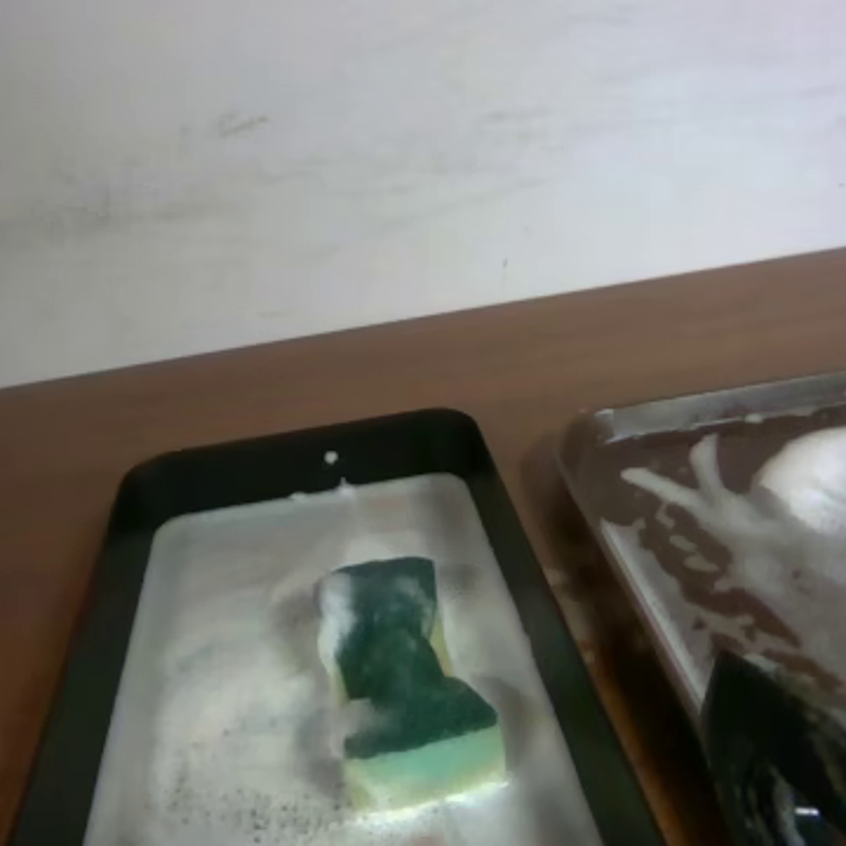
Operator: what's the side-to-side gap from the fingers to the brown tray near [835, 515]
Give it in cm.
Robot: 23.0 cm right
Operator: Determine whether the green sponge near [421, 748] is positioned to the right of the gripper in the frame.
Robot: Yes
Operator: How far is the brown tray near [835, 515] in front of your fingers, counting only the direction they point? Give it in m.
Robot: 0.223 m
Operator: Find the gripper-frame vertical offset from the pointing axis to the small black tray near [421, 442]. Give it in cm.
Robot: 11.8 cm down
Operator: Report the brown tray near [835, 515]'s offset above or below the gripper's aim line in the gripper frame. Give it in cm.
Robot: 11.8 cm down
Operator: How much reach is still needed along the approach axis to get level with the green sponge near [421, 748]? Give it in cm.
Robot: 10.4 cm
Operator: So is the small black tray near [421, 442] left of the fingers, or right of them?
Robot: Right
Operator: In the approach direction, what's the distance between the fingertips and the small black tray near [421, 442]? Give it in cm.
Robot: 29.5 cm
